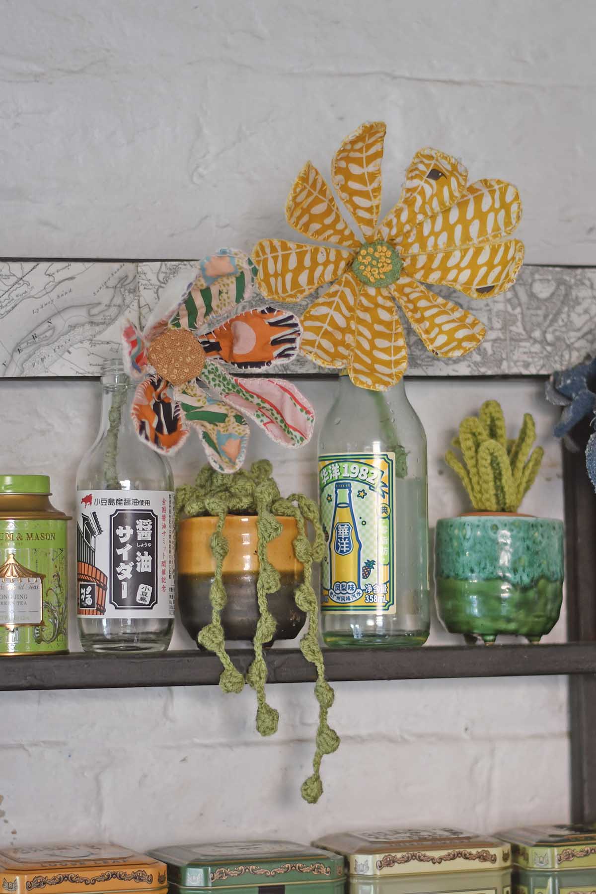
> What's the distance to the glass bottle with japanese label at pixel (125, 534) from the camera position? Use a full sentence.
By my estimate, the glass bottle with japanese label at pixel (125, 534) is 0.995 metres from the camera.
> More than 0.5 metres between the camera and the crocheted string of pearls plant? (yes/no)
Yes
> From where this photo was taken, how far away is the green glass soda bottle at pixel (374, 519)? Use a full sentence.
Along the camera's viewing axis, the green glass soda bottle at pixel (374, 519) is 1.026 metres out.
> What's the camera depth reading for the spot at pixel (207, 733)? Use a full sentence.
The spot at pixel (207, 733) is at a depth of 1.084 metres.
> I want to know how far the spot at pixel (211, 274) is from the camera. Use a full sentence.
The spot at pixel (211, 274) is at a depth of 1.031 metres.
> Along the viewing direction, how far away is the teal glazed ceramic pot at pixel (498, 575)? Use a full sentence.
Measured from the camera, the teal glazed ceramic pot at pixel (498, 575) is 1.035 metres away.
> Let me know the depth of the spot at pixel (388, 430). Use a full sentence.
By my estimate, the spot at pixel (388, 430) is 1.069 metres from the camera.
